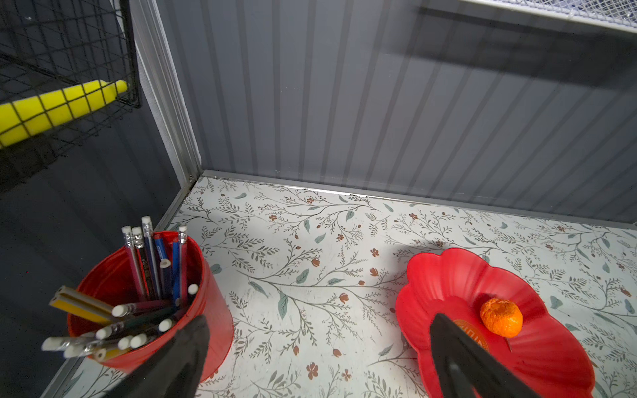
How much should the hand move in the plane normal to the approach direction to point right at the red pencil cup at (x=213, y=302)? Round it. left: 11 cm, then down: 10 cm
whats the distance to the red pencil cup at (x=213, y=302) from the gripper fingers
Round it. ~18 cm
